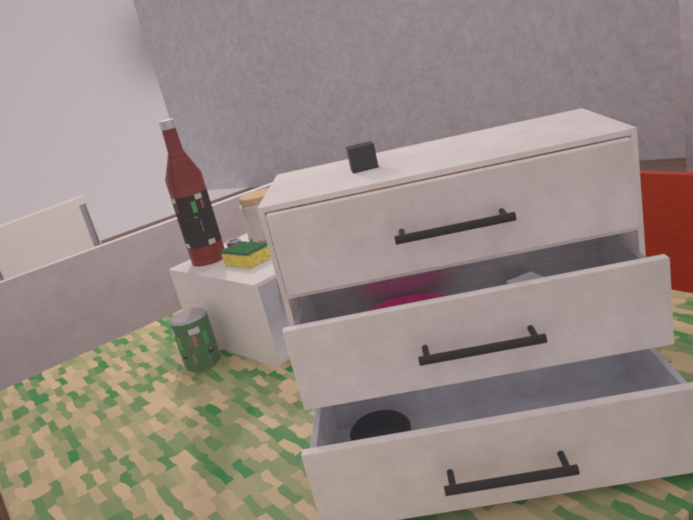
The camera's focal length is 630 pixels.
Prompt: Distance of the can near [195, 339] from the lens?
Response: 1.22 m

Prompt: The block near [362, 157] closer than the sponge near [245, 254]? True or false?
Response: True

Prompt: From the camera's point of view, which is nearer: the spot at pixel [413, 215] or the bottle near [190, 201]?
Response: The spot at pixel [413, 215]

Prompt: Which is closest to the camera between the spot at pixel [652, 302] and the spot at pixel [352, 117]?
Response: The spot at pixel [652, 302]

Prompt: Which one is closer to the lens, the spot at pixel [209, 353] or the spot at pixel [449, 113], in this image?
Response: The spot at pixel [209, 353]

